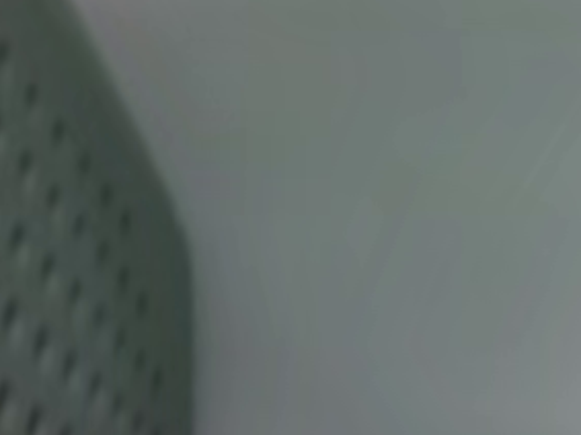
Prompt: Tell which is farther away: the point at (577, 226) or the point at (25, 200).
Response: point at (577, 226)

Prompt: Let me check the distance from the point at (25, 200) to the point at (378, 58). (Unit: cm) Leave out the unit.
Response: 12.9

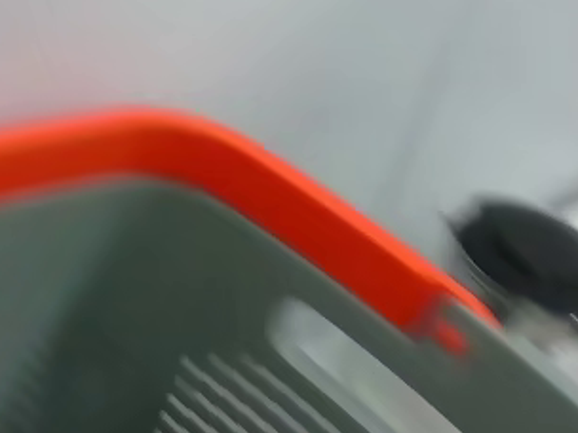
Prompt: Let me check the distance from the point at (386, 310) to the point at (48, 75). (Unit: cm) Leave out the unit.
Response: 13.9

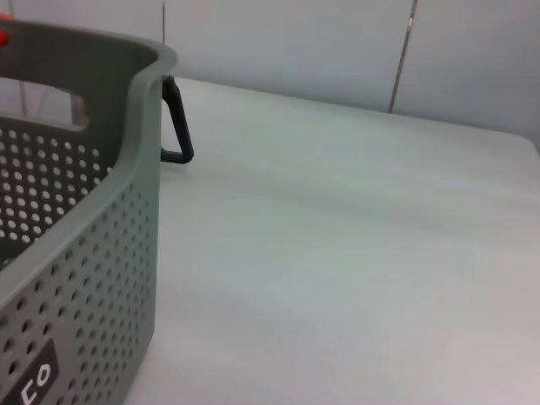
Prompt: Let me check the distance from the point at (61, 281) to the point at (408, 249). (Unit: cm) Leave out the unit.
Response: 36.4

